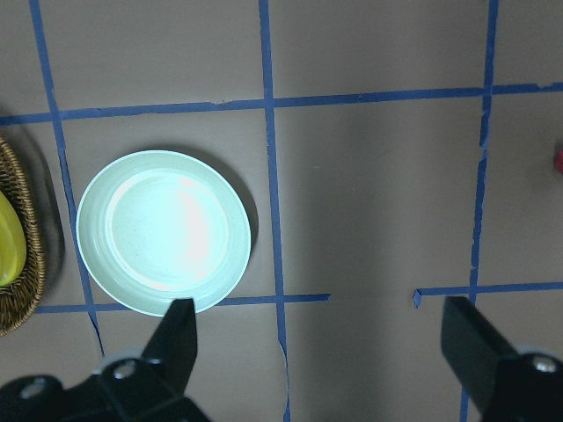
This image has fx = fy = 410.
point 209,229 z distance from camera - 48.2 centimeters.
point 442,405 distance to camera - 55.4 centimeters.
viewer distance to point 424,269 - 50.2 centimeters.
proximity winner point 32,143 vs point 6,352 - Point 32,143.
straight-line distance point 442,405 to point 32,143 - 60.8 centimeters.
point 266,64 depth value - 44.0 centimeters.
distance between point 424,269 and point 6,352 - 54.7 centimeters.
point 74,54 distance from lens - 43.7 centimeters.
